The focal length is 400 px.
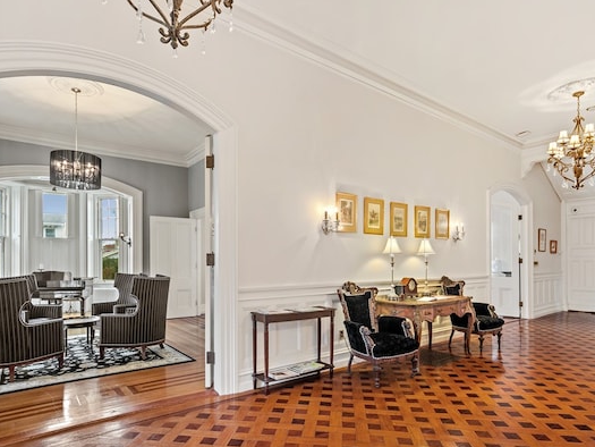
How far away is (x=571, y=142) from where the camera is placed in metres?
5.77

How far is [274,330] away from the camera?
4133 millimetres

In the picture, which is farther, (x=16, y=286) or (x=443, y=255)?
(x=443, y=255)

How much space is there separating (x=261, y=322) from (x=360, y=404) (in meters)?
1.20

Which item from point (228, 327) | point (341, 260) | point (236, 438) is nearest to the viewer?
point (236, 438)

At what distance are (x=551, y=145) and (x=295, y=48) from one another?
13.3 ft

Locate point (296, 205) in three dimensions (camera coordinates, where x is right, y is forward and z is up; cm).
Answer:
(-1, 443, 19)

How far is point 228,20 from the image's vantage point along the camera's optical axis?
389 centimetres

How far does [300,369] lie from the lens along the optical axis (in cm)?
412

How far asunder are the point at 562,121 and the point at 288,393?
673cm

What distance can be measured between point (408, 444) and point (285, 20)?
3.98 meters

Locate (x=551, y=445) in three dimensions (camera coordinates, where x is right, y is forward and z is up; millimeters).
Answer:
(1797, 2843, -1570)

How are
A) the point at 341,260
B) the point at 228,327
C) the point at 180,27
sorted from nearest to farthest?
the point at 180,27, the point at 228,327, the point at 341,260

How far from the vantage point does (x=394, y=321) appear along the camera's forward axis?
15.2 feet

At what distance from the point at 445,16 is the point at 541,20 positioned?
995mm

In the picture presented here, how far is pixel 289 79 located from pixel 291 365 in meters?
3.13

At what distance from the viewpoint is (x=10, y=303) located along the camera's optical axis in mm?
3843

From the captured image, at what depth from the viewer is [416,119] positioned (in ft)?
19.8

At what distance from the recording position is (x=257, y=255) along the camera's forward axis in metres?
4.05

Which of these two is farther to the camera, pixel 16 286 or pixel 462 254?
pixel 462 254

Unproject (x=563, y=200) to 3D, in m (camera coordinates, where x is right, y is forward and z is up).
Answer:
(6.28, 9.56, 0.55)

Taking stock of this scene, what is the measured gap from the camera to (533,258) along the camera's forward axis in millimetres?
8498

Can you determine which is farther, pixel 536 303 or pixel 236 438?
pixel 536 303
